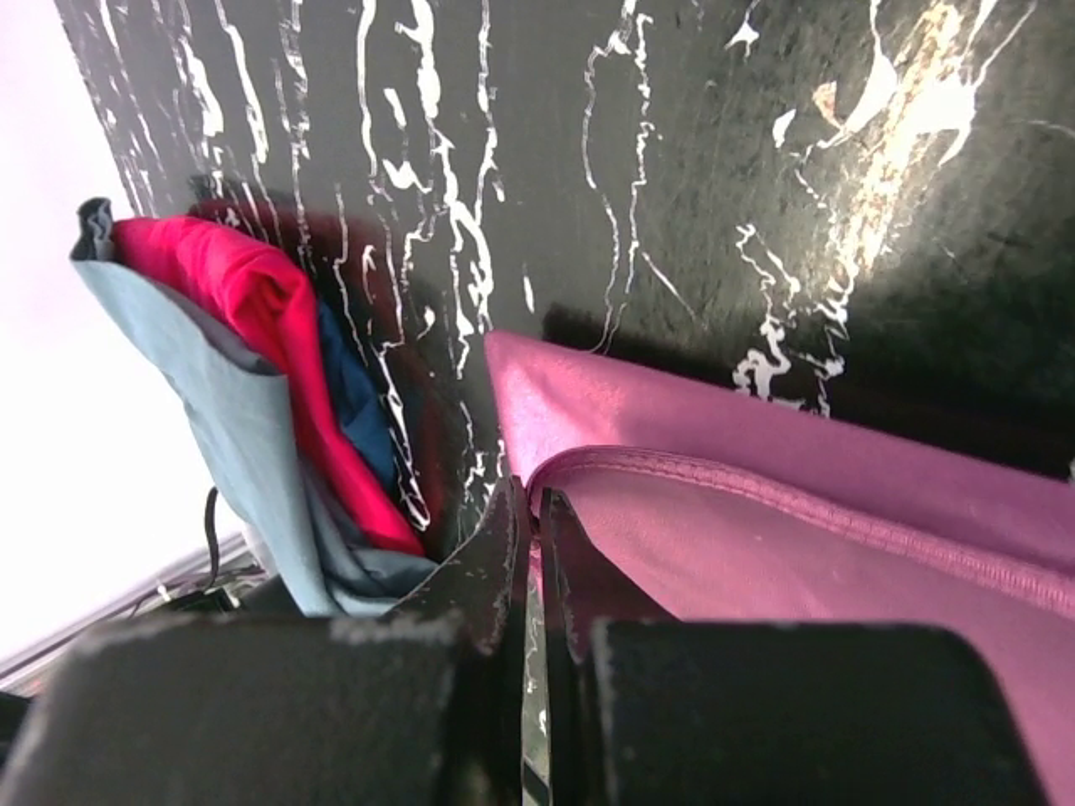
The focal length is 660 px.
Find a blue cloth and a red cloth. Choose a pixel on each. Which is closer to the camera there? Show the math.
Blue cloth: pixel (353, 393), depth ~ 29.1 cm
Red cloth: pixel (241, 277), depth ~ 26.3 cm
Depths: 26.3 < 29.1
Closer: red cloth
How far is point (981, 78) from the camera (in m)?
0.087
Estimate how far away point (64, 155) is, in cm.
51.0
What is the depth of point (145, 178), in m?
0.445
